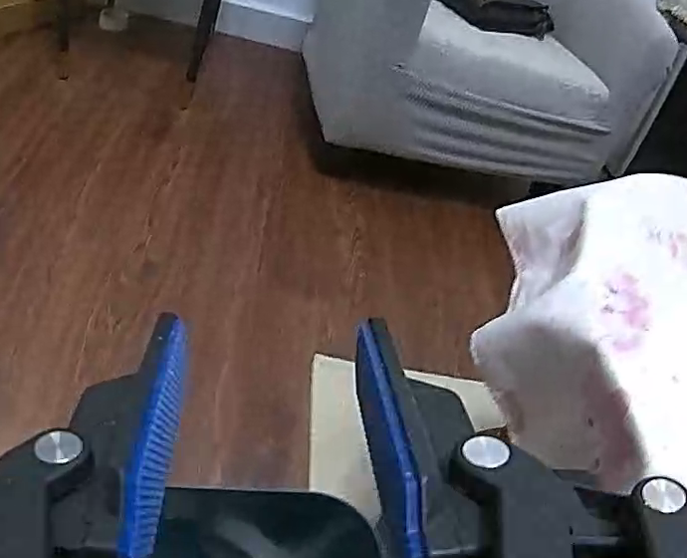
the surface at (649, 402) camera range:
0.280 m
the surface at (279, 428) camera range:
0.813 m
the surface at (69, 226) camera range:
0.939 m
